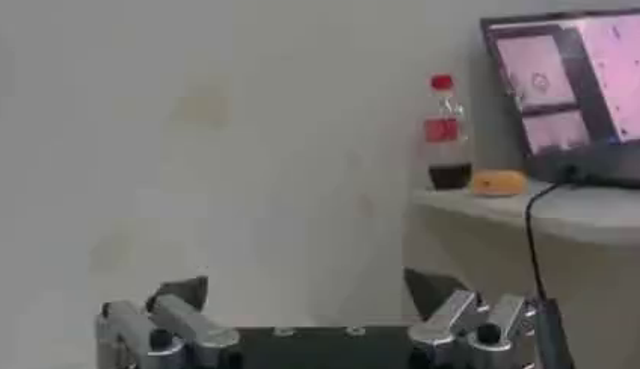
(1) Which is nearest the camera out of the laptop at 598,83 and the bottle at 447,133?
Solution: bottle
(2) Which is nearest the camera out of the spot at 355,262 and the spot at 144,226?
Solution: spot at 144,226
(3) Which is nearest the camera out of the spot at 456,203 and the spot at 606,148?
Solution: spot at 456,203
